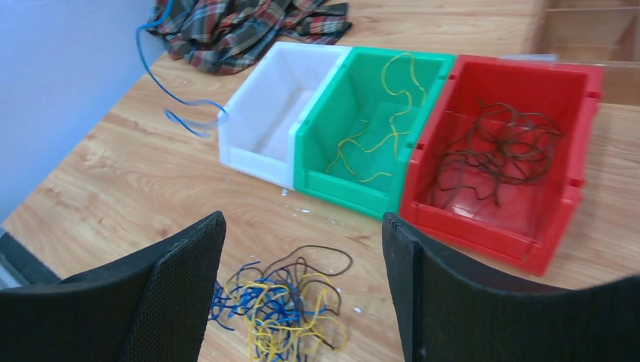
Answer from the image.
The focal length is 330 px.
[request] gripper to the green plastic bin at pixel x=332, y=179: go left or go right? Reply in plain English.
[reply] Right.
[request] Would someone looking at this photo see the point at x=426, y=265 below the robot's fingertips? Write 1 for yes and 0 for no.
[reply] 1.
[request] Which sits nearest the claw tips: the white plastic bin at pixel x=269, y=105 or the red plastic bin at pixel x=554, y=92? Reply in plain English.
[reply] The red plastic bin.
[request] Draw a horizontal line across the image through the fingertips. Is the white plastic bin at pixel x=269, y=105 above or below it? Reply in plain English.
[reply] The white plastic bin at pixel x=269, y=105 appears above the fingertips in the image.
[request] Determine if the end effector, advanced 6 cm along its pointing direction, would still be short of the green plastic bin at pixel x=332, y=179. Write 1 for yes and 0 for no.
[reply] 1
